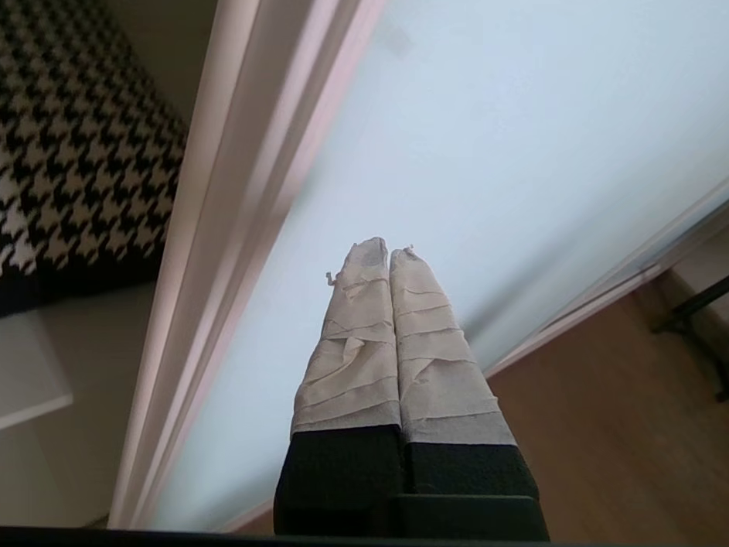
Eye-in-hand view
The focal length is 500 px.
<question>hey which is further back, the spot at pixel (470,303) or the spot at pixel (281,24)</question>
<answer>the spot at pixel (470,303)</answer>
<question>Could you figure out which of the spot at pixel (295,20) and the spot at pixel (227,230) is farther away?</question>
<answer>the spot at pixel (227,230)</answer>
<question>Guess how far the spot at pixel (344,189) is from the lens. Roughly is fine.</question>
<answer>about 20 cm</answer>
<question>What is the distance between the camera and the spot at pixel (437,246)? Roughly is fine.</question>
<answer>about 30 cm</answer>
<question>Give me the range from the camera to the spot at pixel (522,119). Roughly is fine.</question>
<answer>about 24 cm</answer>
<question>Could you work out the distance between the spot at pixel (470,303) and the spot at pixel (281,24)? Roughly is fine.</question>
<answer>about 36 cm</answer>
